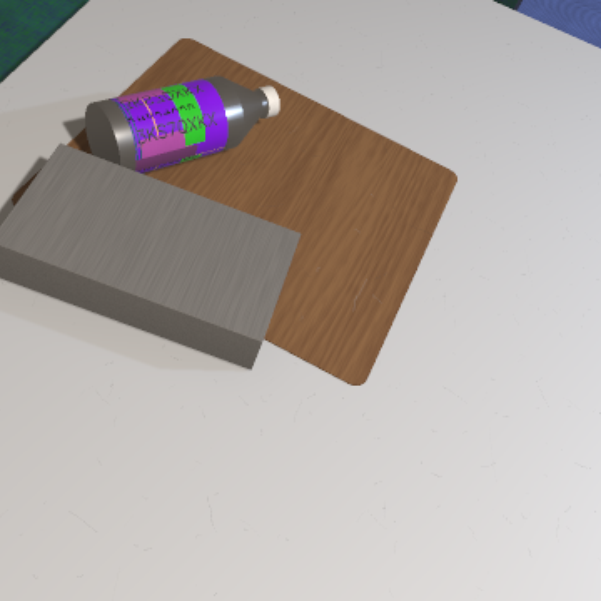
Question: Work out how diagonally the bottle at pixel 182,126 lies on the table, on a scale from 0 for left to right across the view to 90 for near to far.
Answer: 35°

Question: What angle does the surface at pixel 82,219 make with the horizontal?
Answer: 0°

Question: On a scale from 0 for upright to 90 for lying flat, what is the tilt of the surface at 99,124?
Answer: 1°

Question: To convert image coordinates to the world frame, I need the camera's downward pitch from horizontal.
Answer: 51°

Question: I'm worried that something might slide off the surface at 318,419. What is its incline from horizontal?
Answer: 0°

